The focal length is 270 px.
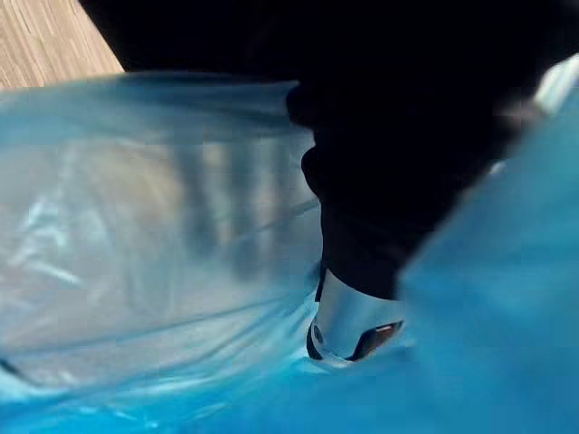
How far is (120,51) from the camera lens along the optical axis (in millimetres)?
186

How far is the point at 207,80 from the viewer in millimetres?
196
